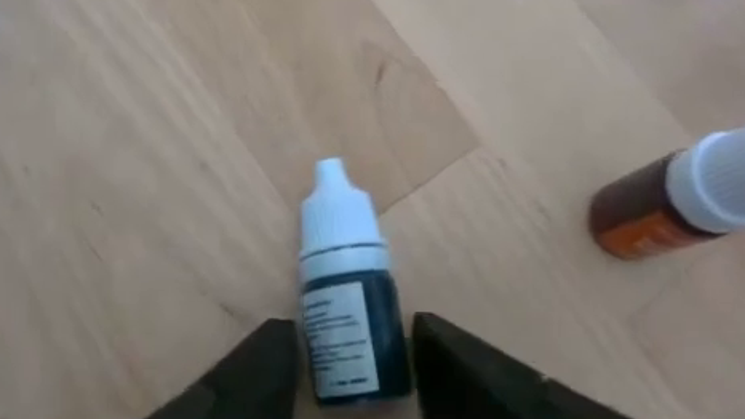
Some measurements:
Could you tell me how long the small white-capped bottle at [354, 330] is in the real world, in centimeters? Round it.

5 cm.

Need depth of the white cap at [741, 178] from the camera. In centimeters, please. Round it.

The depth is 8 cm.

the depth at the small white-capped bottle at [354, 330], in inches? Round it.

Roughly 4 in from the viewpoint.

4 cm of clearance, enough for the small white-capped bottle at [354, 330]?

yes

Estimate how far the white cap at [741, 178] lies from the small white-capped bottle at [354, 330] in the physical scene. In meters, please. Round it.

About 0.07 m, straight-line.

